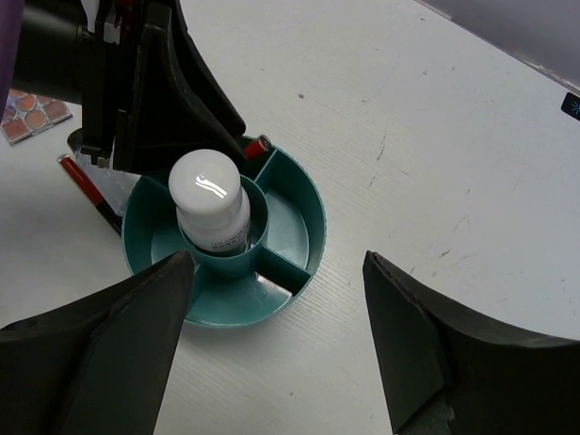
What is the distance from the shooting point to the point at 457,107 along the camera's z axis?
438 mm

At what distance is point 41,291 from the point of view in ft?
1.092

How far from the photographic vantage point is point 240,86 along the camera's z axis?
418 mm

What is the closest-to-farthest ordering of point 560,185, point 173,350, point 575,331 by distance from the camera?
point 173,350, point 575,331, point 560,185

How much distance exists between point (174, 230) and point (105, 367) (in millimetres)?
268

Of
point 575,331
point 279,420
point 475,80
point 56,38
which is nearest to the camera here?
point 56,38

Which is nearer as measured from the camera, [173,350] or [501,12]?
[173,350]

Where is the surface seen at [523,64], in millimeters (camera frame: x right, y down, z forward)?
(302, -197, 469)

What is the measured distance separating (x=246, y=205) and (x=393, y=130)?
263mm

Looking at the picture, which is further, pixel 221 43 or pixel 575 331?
pixel 221 43

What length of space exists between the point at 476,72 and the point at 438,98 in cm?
7.1

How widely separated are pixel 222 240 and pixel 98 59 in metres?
0.114

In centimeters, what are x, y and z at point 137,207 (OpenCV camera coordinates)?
(-11.9, -0.8, 28.8)

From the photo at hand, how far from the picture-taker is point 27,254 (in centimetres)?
34.1

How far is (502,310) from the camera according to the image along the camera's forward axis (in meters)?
0.369

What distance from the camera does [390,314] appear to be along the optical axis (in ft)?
0.369

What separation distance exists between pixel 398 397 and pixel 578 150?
0.478 meters

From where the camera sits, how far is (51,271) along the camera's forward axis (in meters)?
0.339

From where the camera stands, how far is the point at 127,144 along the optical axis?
212mm

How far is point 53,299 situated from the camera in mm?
332

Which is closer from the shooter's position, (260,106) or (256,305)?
(256,305)

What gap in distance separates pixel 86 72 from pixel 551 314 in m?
0.448

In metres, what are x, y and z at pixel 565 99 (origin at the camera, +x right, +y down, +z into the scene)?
(0.347, -0.149, 0.458)
